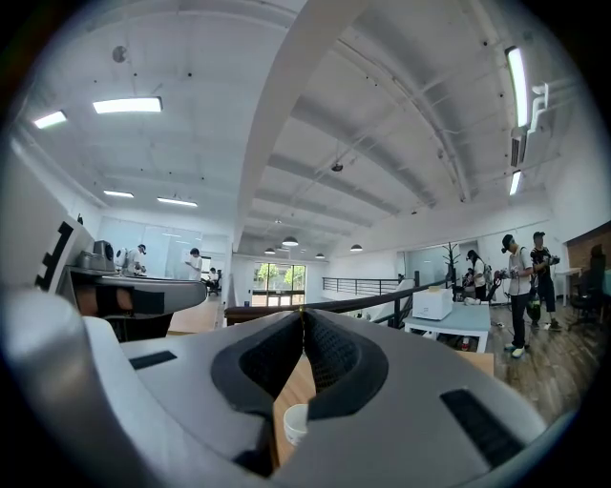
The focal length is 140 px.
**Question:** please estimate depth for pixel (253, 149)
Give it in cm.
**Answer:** 98.0 centimeters

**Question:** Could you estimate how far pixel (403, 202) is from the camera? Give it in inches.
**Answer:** 173.0 inches

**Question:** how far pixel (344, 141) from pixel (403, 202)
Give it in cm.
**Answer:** 350.1 centimeters

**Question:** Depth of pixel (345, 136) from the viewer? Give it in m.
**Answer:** 2.195 meters

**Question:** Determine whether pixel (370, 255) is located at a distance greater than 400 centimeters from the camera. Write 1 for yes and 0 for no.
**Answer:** 1

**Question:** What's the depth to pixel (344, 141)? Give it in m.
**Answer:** 2.210 meters

